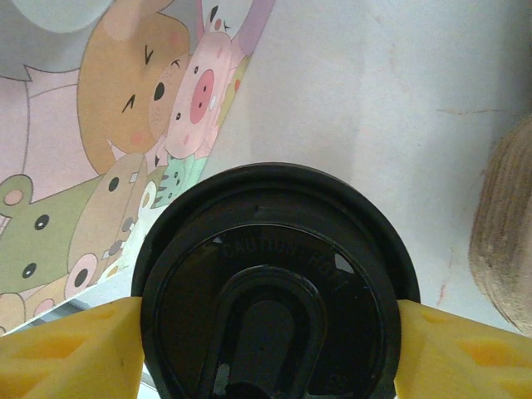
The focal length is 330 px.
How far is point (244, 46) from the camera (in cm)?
19.0
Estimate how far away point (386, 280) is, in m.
0.082
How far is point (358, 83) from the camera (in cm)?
19.3
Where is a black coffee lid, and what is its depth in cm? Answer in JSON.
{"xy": [272, 274], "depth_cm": 8.1}
